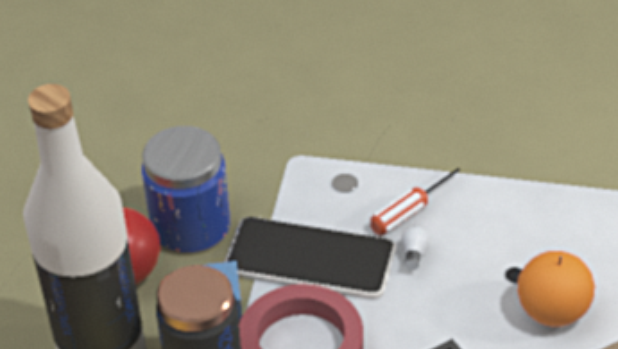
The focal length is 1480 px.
(1) Find the depth of the bulb at (414, 246). (in m) Round it. Just the number.
Solution: 1.3
(2) Work out how far the jar at (187, 188) is from the camera's viewpoint. (in m) Round it. Just the number.
Solution: 1.3
(3) Which is closer to the camera if you compare the spot at (570, 27) and the spot at (9, 267)?
Solution: spot at (9, 267)
(4) What's the camera depth reading for the spot at (534, 306)? (in m) Round it. Just the number.
Solution: 1.3
(5) how far away is the spot at (137, 217) from the camera in this shot
(in m) Round it. Just the number.
Solution: 1.3
(6) distance camera the spot at (441, 179)
(in m) Round it. Just the number.
Solution: 1.4
